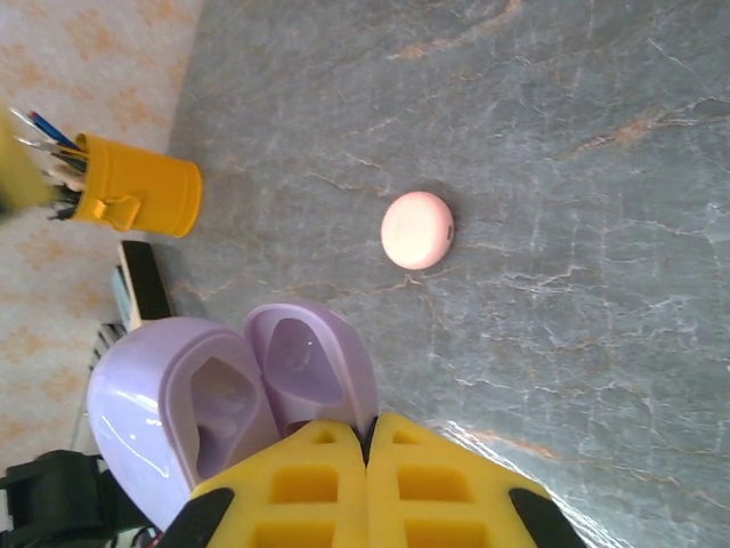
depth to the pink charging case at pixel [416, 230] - 27 centimetres
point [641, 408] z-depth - 20 centimetres
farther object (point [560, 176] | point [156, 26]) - Point [156, 26]
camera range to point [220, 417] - 8 centimetres
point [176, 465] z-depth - 7 centimetres
